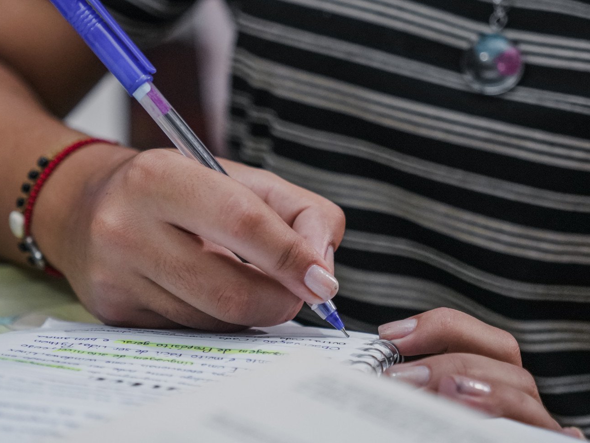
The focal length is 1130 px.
Say the depth of the round pendant at column 492, row 65.
About 45.3 cm.

depth of the red string bracelet at column 30, row 201
I'd estimate 43.8 cm.

Ignore everything else; how wide is the round pendant at column 492, row 65?
roughly 2.5 cm

Depth of the ballpoint pen at column 142, row 87 from the viewer?
About 37.8 cm from the camera.

I need the actual distance from the ballpoint pen at column 142, row 87 to the red string bracelet at column 30, row 201, not the on-screen one.
Close to 8.8 cm.

